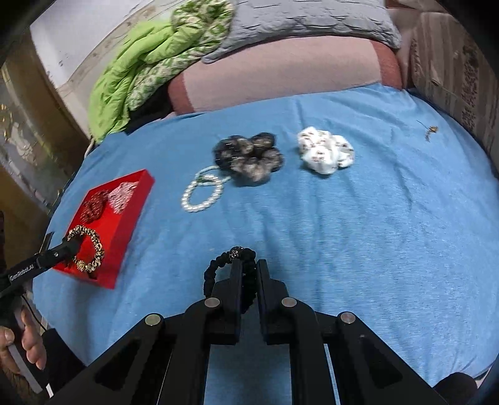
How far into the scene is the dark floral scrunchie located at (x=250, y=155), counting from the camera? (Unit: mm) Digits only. 254
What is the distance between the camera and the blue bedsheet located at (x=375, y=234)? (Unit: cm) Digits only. 17.7
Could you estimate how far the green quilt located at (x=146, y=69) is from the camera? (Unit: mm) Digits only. 507
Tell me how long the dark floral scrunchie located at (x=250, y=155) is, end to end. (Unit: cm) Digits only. 9.9
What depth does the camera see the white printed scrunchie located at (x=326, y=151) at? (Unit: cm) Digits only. 22.3
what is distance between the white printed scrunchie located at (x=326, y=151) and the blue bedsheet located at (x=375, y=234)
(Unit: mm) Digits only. 120
